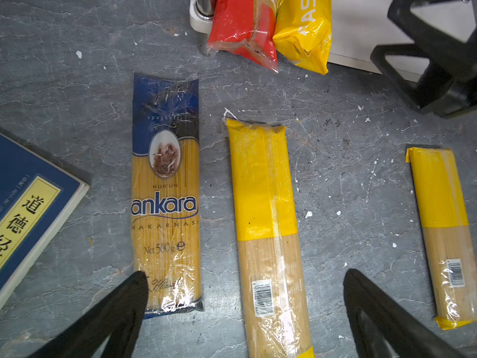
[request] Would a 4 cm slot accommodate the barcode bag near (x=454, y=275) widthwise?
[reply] No
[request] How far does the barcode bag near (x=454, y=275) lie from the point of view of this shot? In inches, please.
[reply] 12.4
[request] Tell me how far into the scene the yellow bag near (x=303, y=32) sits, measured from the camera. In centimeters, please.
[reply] 21.1
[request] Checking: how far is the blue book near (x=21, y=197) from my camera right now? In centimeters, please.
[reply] 21.4
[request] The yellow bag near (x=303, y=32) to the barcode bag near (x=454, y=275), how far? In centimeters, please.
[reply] 40.8
